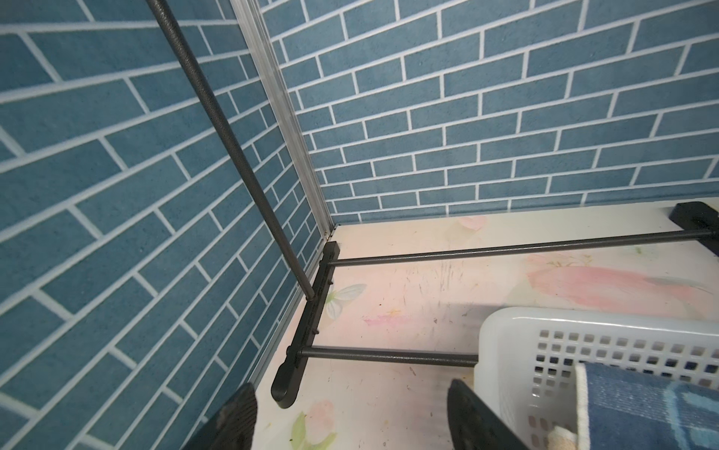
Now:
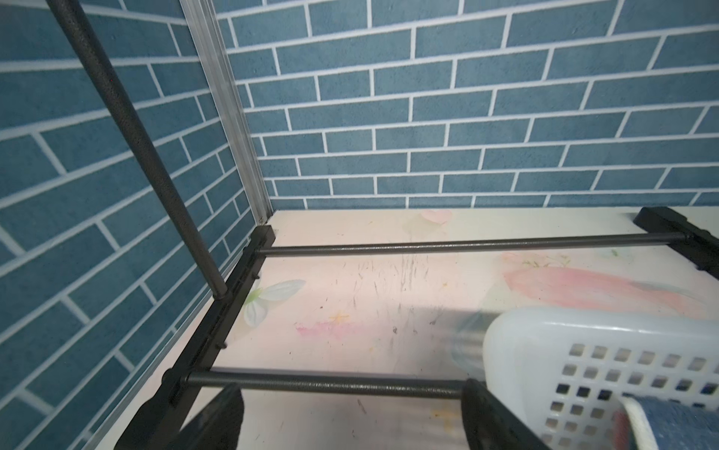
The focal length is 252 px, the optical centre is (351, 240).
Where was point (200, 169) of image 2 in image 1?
[283, 203]
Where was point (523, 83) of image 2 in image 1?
[546, 103]
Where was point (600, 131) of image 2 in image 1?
[632, 133]
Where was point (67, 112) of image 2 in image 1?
[216, 188]
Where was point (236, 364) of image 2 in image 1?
[327, 344]
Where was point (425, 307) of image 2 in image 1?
[459, 303]
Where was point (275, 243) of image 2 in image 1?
[341, 256]
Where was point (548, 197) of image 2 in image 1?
[585, 195]
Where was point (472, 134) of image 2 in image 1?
[502, 149]
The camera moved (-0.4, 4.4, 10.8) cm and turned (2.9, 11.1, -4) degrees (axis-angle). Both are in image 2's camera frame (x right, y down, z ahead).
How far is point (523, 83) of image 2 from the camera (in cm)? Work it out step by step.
Same point in image 1: (546, 103)
Lens distortion: small, but non-square pixels can throw off triangulation
Estimated depth ~ 35.6 cm
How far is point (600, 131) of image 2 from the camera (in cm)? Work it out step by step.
Same point in image 1: (632, 133)
Lens distortion: small
With the camera's turn undone = (632, 133) rotated by (-2.9, -11.1, 4) degrees = (543, 179)
Disparity in x = 543 - 600 = -57 px
Pixels from centre = 543 - 351 = 192 px
Depth = (focal length * move right - pixels from centre * move ahead) / disparity = (252 * (-0.4) - 192 * 10.8) / (-57) = (-100.8 - 2073.6) / (-57) = -2174.4 / (-57) = 38.1 cm
